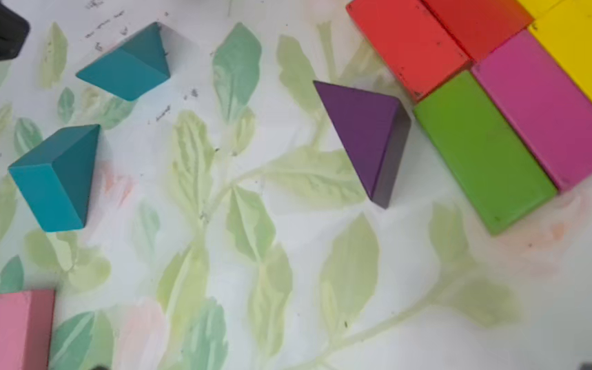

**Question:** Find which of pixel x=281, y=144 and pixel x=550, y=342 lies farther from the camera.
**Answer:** pixel x=281, y=144

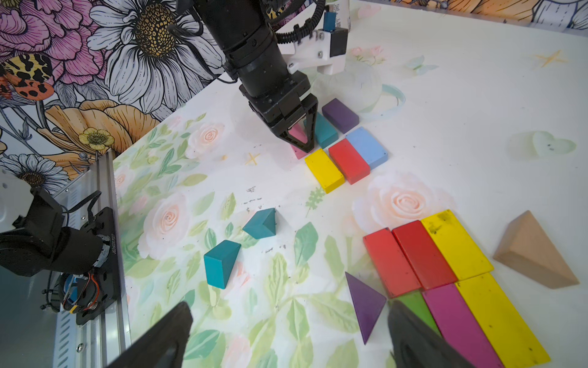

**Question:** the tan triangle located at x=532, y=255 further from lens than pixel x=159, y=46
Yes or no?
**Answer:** no

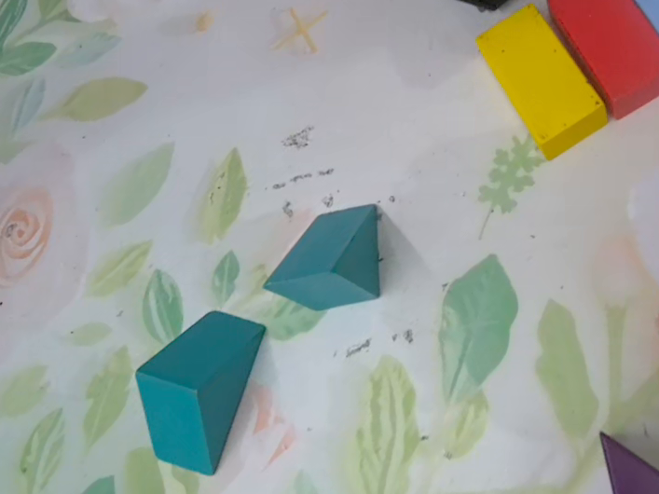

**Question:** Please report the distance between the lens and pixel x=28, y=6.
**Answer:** around 437 mm

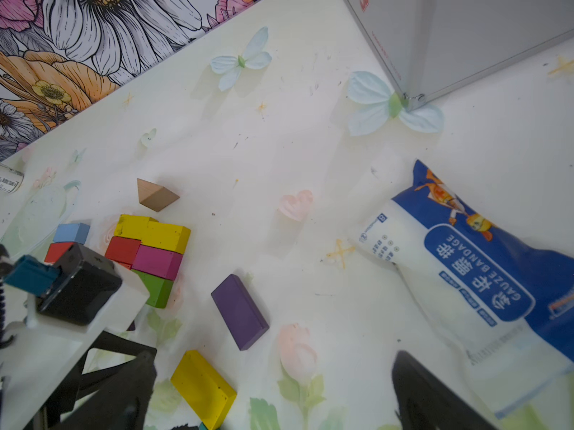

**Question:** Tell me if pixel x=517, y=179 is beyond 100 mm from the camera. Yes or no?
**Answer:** yes

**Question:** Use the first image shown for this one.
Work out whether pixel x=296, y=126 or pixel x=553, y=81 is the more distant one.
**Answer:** pixel x=296, y=126

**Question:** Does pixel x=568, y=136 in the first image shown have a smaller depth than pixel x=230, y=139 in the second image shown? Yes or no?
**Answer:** yes

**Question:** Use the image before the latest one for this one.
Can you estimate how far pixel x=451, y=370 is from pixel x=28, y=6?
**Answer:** around 352 mm

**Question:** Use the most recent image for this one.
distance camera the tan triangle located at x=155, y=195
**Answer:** around 296 mm

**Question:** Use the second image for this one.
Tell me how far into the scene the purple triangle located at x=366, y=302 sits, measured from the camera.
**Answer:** around 186 mm

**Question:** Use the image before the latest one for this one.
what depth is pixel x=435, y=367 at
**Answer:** around 244 mm

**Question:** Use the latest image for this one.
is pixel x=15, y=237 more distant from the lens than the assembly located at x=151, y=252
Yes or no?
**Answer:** yes

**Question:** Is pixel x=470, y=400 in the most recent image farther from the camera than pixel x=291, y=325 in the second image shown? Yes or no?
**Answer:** no

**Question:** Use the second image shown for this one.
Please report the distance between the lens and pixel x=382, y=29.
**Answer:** around 411 mm

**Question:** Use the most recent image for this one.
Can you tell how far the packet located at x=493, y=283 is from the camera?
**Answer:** around 146 mm

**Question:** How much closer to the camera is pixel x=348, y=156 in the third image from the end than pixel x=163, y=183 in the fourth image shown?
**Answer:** 49 mm

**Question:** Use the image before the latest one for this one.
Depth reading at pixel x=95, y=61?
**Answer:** around 391 mm

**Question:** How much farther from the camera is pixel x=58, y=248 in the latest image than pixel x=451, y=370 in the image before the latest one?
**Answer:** 99 mm

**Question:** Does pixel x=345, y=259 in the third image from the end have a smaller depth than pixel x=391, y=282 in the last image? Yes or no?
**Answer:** no

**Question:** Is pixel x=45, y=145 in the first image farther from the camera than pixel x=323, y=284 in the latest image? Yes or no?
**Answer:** yes

